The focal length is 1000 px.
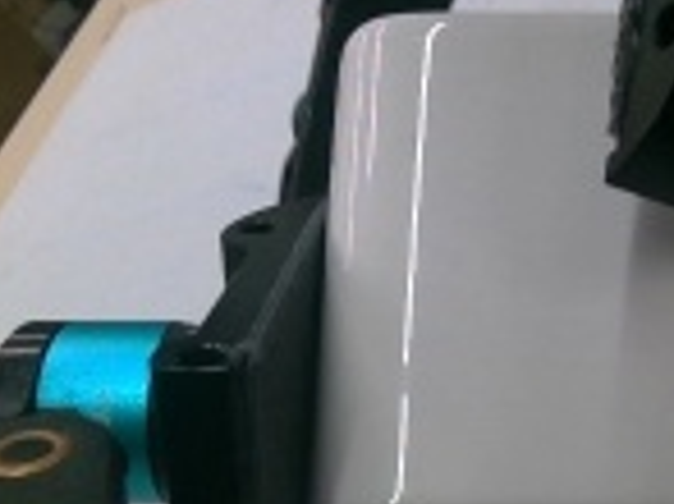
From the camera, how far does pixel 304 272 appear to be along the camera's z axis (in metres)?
0.093

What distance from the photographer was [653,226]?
91mm

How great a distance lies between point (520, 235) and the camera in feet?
0.302

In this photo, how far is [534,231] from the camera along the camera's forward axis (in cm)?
9.2

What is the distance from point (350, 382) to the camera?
3.55 inches

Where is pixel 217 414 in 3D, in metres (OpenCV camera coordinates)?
(-0.008, 0.012, 0.074)

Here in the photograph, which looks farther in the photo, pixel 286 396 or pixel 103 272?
pixel 103 272

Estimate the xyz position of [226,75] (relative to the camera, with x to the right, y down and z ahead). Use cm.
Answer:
(-4.8, -8.0, 46.8)

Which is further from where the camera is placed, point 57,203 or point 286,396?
point 57,203

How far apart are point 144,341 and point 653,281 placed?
4.6 centimetres

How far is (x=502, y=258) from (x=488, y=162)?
10mm

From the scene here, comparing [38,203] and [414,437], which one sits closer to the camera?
[414,437]

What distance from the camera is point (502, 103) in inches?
3.83

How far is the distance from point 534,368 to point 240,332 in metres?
0.027

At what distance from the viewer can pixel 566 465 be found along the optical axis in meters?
0.084

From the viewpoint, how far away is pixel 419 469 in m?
0.086

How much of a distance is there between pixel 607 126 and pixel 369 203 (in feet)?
0.079

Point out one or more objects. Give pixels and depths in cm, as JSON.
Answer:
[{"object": "glossy white plastic charger block", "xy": [580, 295], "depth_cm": 8.9}]
